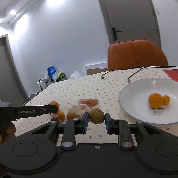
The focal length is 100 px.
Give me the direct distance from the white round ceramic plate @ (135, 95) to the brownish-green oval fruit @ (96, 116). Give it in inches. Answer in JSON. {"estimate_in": 7.6}
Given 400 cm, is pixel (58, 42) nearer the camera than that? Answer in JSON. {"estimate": true}
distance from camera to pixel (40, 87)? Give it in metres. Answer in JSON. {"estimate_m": 2.160}
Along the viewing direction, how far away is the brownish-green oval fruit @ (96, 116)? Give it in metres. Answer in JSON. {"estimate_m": 0.130}
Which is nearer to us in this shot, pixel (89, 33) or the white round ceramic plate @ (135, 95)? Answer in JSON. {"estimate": "white round ceramic plate @ (135, 95)"}
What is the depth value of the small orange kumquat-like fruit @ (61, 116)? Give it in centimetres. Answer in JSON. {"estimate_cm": 28.5}
